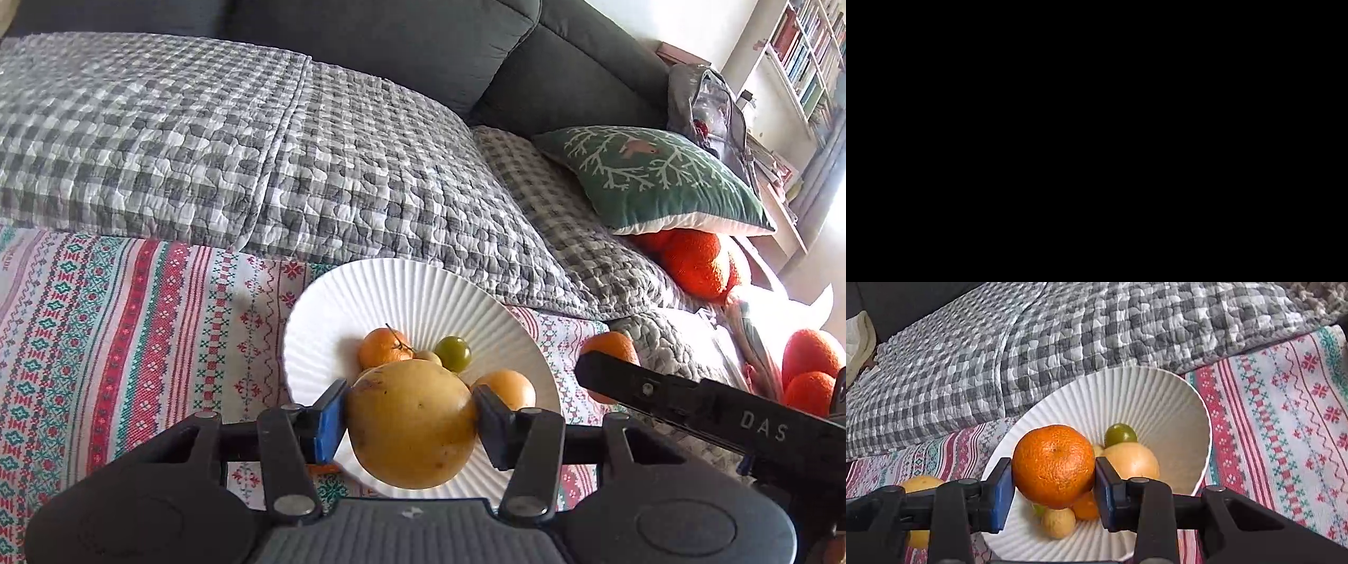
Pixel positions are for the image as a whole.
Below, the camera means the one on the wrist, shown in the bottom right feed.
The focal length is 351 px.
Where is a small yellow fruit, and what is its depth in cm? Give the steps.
Location: (1058, 524)
Edges: (1041, 524), (1075, 523)
Span in the image = √((1075 − 1041)² + (524 − 523)²) = 34 px
Actual span ≈ 2.4 cm
Depth = focal length × actual span ÷ span in the image = 351 × 2.4 ÷ 34 = 24.8 cm
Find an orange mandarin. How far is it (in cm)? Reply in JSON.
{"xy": [1053, 466], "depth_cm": 12.3}
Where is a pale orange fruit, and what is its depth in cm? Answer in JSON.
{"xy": [1136, 463], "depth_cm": 22.2}
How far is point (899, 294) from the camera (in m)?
1.03
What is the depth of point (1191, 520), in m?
0.09
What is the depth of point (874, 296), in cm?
107.6
